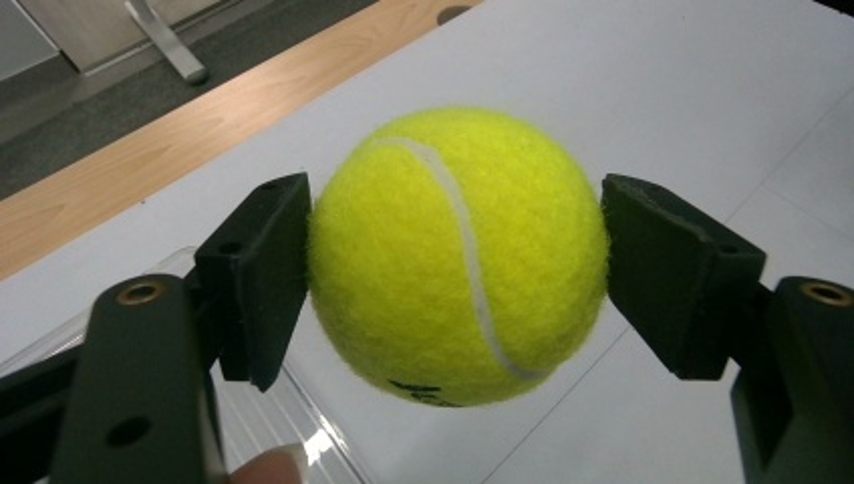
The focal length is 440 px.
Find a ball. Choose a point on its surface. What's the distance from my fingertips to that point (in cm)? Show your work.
Where the fingertips would meet: at (446, 223), depth: about 10.8 cm
Ball: at (458, 257), depth: about 6.4 cm
Forward = object depth - fingertip depth = 6.4 - 10.8 = -4.4 cm
Right of the fingertips: about 0.0 cm
Down from the fingertips: about 0.7 cm
Total distance = sqrt(forward^2 + right^2 + down^2) = sqrt((-4.4)^2 + 0.0^2 + 0.7^2) = 4.5 cm
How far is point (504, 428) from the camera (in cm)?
24.1
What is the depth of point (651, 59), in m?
0.394
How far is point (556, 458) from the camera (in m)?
0.233
